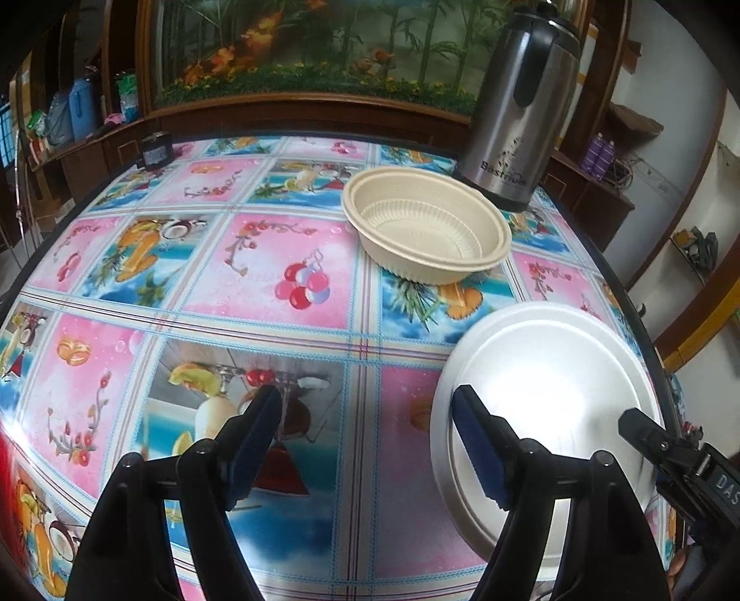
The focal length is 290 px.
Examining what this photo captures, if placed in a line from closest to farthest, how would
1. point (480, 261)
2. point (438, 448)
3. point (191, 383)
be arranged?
point (438, 448), point (191, 383), point (480, 261)

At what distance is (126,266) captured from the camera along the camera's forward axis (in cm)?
19.1

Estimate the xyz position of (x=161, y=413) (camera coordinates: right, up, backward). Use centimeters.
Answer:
(-12.1, -5.9, -12.8)

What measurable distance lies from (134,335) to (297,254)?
144 mm

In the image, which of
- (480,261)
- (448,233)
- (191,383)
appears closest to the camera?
(191,383)

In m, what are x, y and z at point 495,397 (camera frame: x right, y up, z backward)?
(0.076, -0.050, -0.151)

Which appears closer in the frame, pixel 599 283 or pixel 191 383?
pixel 191 383

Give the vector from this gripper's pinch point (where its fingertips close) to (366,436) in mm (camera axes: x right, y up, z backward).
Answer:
(0, -31, -13)

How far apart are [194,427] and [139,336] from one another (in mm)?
84

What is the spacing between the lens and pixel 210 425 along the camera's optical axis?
0.434 feet

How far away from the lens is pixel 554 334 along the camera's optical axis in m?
0.15

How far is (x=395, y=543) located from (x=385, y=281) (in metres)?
0.18

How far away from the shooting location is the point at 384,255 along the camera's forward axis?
0.655 feet

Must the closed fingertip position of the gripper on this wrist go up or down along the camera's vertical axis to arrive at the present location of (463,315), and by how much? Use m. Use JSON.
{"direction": "up", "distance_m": 0.033}

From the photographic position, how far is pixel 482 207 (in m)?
0.24

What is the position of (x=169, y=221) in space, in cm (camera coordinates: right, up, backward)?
(-20.6, 9.6, -23.6)

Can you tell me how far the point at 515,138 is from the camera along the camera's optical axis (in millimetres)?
269

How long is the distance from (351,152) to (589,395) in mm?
416

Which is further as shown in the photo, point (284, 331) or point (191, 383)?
point (284, 331)

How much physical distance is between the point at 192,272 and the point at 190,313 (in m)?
0.04

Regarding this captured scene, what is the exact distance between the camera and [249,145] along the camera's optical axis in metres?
0.37

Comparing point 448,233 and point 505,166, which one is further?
point 505,166

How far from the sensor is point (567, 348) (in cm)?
15.4

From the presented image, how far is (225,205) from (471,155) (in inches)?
12.38

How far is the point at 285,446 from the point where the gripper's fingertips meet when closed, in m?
0.06

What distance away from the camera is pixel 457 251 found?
255mm

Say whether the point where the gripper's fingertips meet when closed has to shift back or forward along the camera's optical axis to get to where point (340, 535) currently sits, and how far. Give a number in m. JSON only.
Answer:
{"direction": "back", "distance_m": 0.022}
